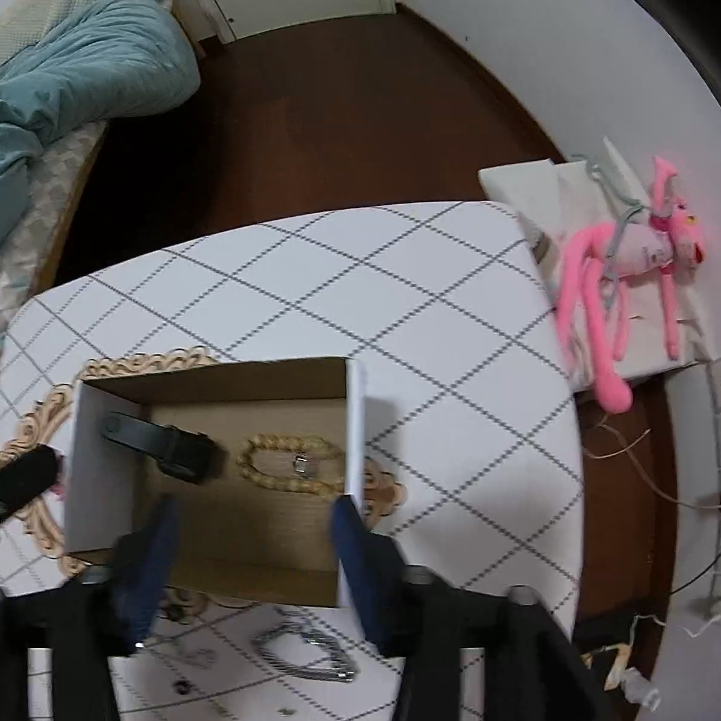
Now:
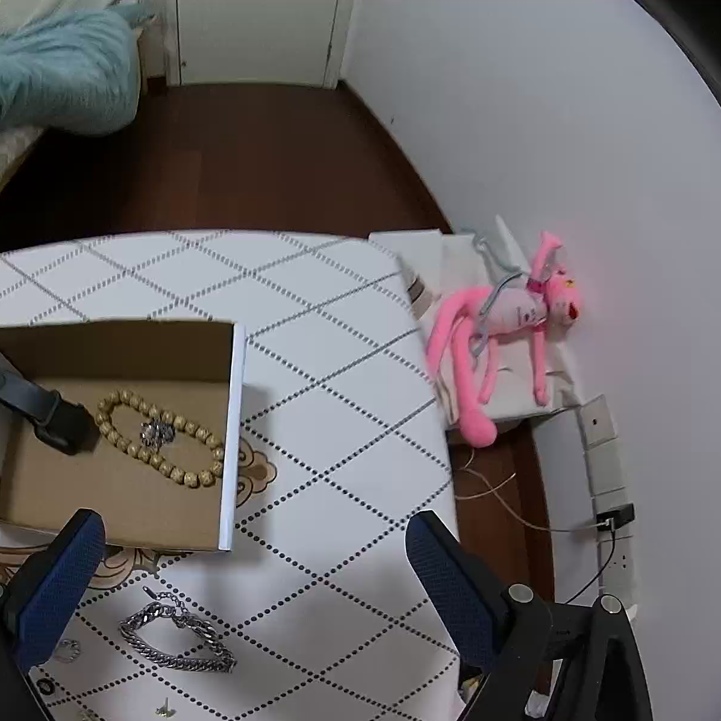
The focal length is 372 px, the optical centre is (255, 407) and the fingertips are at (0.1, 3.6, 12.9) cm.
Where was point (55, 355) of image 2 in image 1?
[167, 390]
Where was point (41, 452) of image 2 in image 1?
[169, 483]
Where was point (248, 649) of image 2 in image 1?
[368, 662]
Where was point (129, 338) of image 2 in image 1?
[240, 376]
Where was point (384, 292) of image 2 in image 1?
[510, 268]
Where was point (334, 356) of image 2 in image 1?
[463, 356]
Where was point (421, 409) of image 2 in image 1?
[557, 413]
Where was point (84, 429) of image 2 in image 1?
[207, 456]
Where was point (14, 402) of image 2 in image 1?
[131, 442]
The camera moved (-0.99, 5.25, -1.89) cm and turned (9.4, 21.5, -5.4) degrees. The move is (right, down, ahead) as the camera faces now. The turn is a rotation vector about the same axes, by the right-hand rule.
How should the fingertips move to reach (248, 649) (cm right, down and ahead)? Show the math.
In image 1: (368, 662)
Lens distortion: too large to triangulate
Depth ≈ 19.4 cm
Right of the camera ≈ -0.4 cm
Down from the camera ≈ 14.9 cm
From the fingertips = (right, down, depth) − fingertips = (-0.4, 14.9, 19.4) − (0.1, 3.6, 12.9) = (-0.5, 11.3, 6.5) cm
Would the fingertips close on that exact spot? no
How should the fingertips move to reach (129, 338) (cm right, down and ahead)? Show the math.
In image 1: (240, 376)
Lens distortion: small
With the camera's turn undone = (240, 376) rotated by (-9.4, -21.5, 5.4) degrees = (91, 429)
Parallax in y = 429 − 338 = 91 px
Pixels from centre = 429 − 407 = 22 px
Depth = (focal length × move down − pixels from centre × move ahead) / parallax = (372 × 5.25 − 22 × (-1.89)) / 91 = (1953 − (-41.58)) / 91 = 1994.58 / 91 = 21.9 cm
Right of the camera ≈ -7.8 cm
Down from the camera ≈ -4.3 cm
From the fingertips = (right, down, depth) − fingertips = (-7.8, -4.3, 21.9) − (0.1, 3.6, 12.9) = (-7.9, -7.9, 9.0) cm
Would the fingertips close on that exact spot? no
